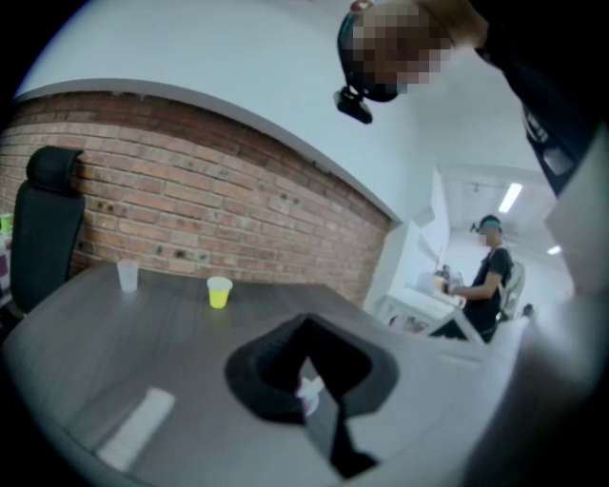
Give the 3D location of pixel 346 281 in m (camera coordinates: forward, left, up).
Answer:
(1.036, -0.313, -0.275)

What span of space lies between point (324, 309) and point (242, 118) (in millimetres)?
822

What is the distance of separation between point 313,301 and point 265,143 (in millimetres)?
736

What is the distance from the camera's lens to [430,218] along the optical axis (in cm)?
112.5

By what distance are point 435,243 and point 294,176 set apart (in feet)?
9.81

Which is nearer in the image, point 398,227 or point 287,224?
point 287,224

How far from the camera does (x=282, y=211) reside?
2.132 ft

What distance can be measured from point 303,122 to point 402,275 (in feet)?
4.71

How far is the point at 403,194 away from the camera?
3.372ft

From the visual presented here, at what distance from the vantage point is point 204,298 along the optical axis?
0.40 meters

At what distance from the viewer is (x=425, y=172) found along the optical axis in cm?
98.8

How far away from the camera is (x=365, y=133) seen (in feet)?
2.15

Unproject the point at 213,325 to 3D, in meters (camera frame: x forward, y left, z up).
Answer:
(0.309, 0.239, -0.213)

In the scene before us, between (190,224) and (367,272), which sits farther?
(367,272)

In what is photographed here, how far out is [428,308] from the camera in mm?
862

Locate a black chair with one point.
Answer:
[48, 220]

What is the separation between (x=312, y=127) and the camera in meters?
0.49

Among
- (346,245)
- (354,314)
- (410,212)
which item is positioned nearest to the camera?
(354,314)
